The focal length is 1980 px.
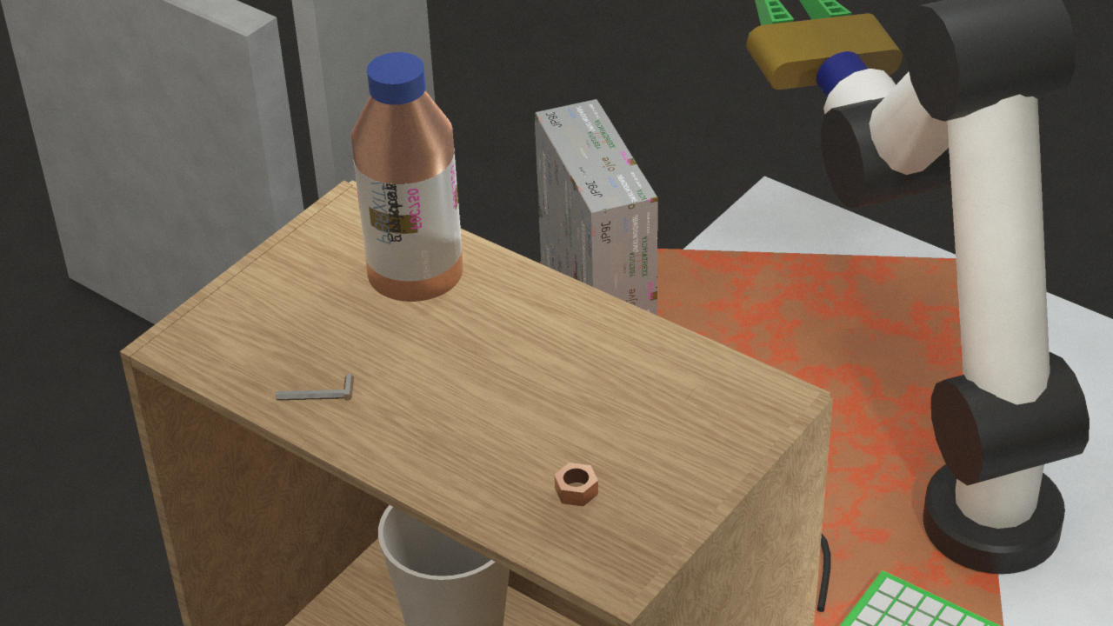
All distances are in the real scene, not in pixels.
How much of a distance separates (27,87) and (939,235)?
5.027ft

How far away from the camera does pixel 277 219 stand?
2884 mm

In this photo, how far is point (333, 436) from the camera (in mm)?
1028

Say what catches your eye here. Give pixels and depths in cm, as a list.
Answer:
- hex key (320, 394): 104.7 cm
- bottle (406, 184): 105.5 cm

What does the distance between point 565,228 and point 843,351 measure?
30.4 centimetres

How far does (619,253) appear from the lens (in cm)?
183.8

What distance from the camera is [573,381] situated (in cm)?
105.5

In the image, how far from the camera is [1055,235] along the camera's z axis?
11.140 ft

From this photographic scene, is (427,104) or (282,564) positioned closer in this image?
(427,104)

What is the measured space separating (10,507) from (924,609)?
172.1 centimetres

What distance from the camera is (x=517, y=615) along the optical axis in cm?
131.8

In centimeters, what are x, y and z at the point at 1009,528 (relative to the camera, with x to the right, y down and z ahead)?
(39.3, 18.7, 172.5)

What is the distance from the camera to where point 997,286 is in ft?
5.267

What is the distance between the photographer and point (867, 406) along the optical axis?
1.896 meters

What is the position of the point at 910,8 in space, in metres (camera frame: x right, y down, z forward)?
(0.706, -0.607, 3.951)

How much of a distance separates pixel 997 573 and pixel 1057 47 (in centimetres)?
47.4

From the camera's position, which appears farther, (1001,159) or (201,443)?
(1001,159)

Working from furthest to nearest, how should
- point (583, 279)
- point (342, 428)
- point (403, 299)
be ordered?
point (583, 279)
point (403, 299)
point (342, 428)
